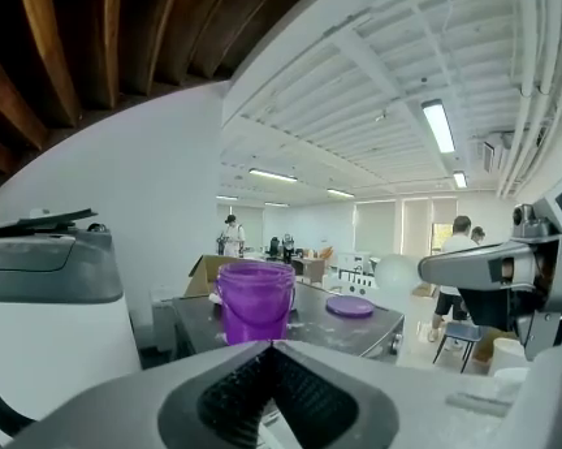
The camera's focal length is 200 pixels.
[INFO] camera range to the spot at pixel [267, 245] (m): 5.5
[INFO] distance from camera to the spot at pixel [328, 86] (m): 1.8
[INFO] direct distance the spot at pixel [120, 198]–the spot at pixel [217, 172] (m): 0.8
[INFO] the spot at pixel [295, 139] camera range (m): 3.0
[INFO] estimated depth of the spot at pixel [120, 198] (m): 1.1
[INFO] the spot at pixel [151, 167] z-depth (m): 1.3
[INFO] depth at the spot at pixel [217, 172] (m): 1.7
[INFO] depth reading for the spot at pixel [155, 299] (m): 0.9
